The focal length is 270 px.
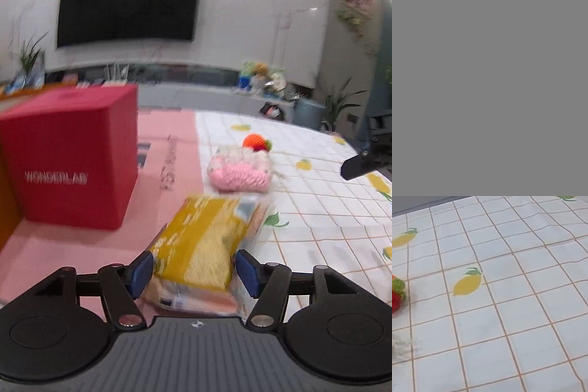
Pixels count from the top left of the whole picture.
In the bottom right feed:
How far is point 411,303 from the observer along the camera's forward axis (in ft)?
1.076

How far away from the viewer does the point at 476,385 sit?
9.15 inches

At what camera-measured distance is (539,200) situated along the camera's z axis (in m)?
0.483

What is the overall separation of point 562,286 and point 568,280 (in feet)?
0.044

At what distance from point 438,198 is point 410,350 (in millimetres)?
1499

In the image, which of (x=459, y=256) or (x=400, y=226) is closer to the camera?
(x=459, y=256)

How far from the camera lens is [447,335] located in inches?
11.11

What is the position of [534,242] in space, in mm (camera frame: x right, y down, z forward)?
(64, -75, 382)

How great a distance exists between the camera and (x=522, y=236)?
39.6cm

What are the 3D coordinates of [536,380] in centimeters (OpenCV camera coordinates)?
(4.3, 7.5, 23.0)

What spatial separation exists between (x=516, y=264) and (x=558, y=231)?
10.1 cm

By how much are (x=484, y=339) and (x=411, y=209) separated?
59.84 inches

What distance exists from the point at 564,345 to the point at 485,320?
0.088m

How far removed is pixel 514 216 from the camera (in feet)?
1.466

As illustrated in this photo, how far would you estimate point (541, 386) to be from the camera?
0.224m

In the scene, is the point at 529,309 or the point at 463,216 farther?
the point at 463,216

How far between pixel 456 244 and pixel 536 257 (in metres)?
0.122

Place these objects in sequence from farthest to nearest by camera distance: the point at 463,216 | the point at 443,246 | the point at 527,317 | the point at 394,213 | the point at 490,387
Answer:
the point at 394,213 > the point at 463,216 > the point at 443,246 > the point at 527,317 > the point at 490,387

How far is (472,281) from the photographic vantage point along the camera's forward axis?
1.106ft

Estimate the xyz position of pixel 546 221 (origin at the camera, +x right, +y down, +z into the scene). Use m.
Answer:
(0.093, -0.119, 0.424)

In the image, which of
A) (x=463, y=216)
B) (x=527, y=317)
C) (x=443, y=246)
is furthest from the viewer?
(x=463, y=216)

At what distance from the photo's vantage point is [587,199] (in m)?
0.476

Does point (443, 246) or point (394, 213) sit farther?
point (394, 213)
